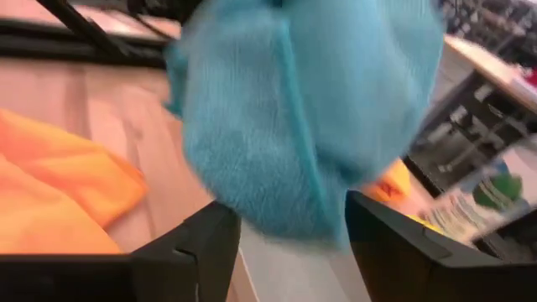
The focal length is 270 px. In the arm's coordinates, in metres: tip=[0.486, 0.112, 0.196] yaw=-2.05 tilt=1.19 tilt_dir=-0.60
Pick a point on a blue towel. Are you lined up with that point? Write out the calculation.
Blue towel: at (300, 75)
Going straight down, the gripper lands at: (297, 199)
Offset right in the image ≈ -0.015 m
Offset up in the image ≈ 0.014 m
Image right, in the arm's axes = (cos(yaw), sin(yaw)) = (cos(-2.05), sin(-2.05)) = (-0.461, -0.887)
Image up, in the arm's axes = (-sin(yaw), cos(yaw)) = (0.887, -0.461)
Move = offset right × image right + offset up × image up = -0.015 × (-0.461, -0.887) + 0.014 × (0.887, -0.461) = (0.019, 0.007) m
Target = tip + move = (0.486, 0.112) + (0.019, 0.007) = (0.505, 0.119) m
Distance to move = √(0.019² + 0.007²) = 0.02025 m
Lined up (within 0.02 m)? 0.02025 ≥ 0.02, so no
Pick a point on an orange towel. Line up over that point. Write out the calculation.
Orange towel: at (71, 185)
Going straight down, the gripper lands at: (297, 199)
Offset right in the image ≈ -0.161 m
Offset up in the image ≈ 0.102 m
Image right, in the arm's axes = (cos(yaw), sin(yaw)) = (cos(-2.05), sin(-2.05)) = (-0.461, -0.887)
Image up, in the arm's axes = (-sin(yaw), cos(yaw)) = (0.887, -0.461)
Move = offset right × image right + offset up × image up = -0.161 × (-0.461, -0.887) + 0.102 × (0.887, -0.461) = (0.165, 0.096) m
Target = tip + move = (0.486, 0.112) + (0.165, 0.096) = (0.651, 0.208) m
Distance to move = √(0.165² + 0.096²) = 0.191 m
Lined up before moving (within 0.02 m)? 0.191 ≥ 0.02, so no
